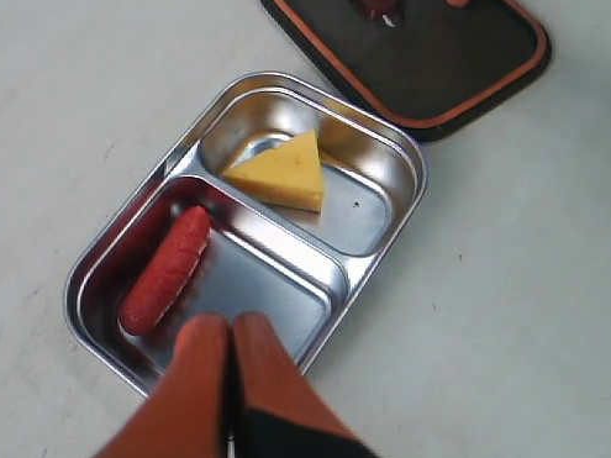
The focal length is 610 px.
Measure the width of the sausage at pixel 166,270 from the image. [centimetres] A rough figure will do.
3
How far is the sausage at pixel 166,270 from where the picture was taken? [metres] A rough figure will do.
0.40
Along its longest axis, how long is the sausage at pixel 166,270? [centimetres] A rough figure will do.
10
